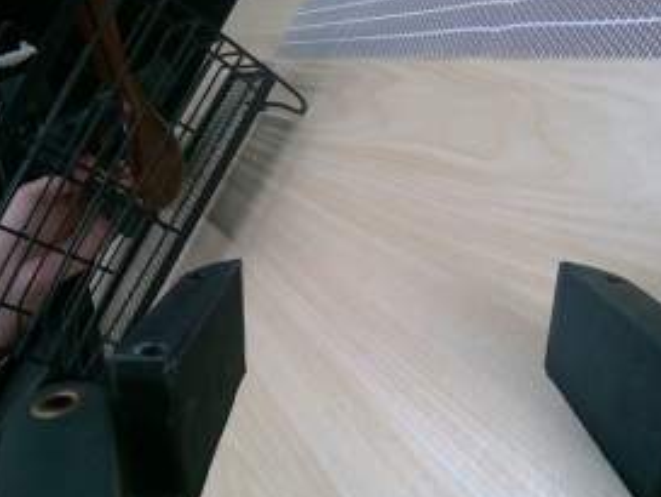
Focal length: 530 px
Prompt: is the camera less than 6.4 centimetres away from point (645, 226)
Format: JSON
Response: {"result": false}

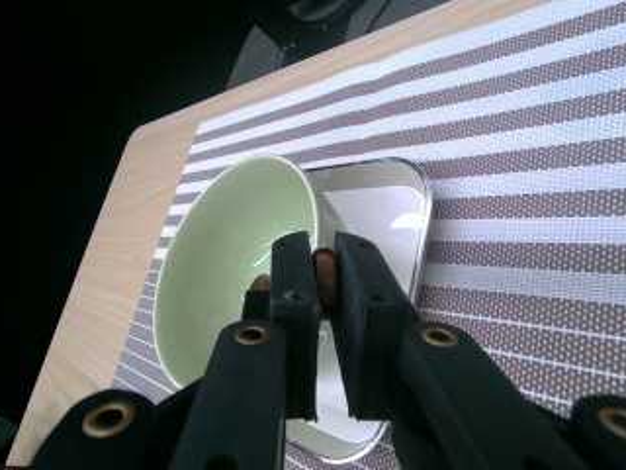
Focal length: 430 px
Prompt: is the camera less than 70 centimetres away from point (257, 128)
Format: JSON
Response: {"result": true}

